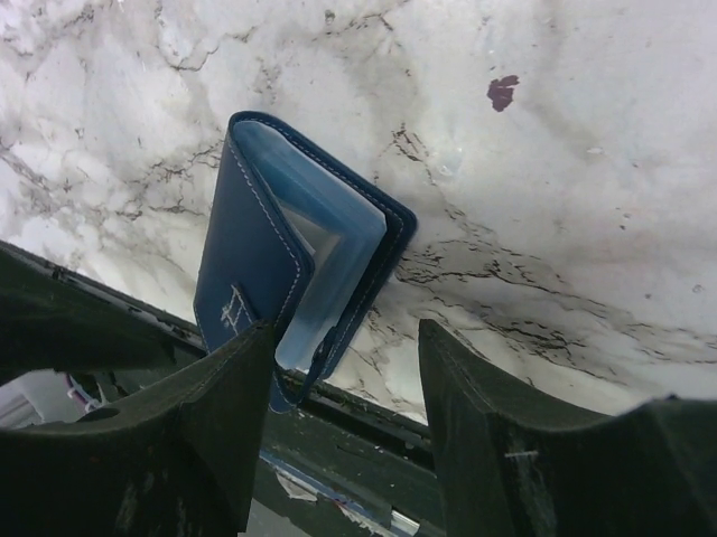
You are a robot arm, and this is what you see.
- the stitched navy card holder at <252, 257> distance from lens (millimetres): 155
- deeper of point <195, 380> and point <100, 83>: point <100, 83>
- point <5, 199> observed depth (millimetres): 367
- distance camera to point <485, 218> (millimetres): 138
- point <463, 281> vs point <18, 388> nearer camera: point <463, 281>
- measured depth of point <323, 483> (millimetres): 274
